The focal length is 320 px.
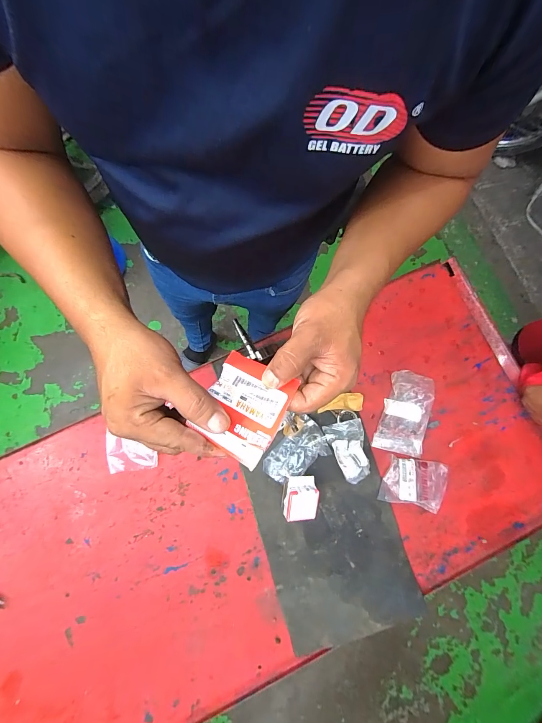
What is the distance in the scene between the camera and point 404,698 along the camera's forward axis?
112.8cm

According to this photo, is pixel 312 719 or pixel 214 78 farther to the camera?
pixel 312 719

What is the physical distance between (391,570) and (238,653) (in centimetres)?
32.4

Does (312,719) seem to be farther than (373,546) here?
Yes

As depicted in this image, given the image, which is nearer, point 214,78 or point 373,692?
point 214,78

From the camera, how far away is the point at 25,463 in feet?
2.074

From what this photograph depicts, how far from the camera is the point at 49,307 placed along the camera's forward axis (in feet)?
4.502

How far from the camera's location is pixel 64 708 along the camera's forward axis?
0.560 meters

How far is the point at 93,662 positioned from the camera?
57.6cm

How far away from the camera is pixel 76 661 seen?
576mm

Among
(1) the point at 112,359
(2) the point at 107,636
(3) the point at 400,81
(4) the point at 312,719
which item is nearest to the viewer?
(3) the point at 400,81

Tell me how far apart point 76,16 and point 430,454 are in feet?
2.457

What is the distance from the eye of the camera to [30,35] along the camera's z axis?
17.6 centimetres

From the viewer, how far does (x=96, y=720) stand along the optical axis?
0.558 m

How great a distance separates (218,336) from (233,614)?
96.4 cm

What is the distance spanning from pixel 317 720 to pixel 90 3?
175.9 centimetres

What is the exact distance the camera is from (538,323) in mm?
877

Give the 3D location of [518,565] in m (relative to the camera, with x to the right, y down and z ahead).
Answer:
(0.970, 0.798, 1.235)

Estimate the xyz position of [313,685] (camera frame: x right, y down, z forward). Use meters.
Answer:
(0.155, 1.183, 1.152)

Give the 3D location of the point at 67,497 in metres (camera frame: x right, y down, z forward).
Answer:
(-0.403, 0.270, 0.626)

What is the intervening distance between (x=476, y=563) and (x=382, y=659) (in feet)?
2.901

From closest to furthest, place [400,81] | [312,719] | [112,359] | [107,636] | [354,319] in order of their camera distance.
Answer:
1. [400,81]
2. [112,359]
3. [354,319]
4. [107,636]
5. [312,719]

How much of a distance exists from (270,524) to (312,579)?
0.410 feet
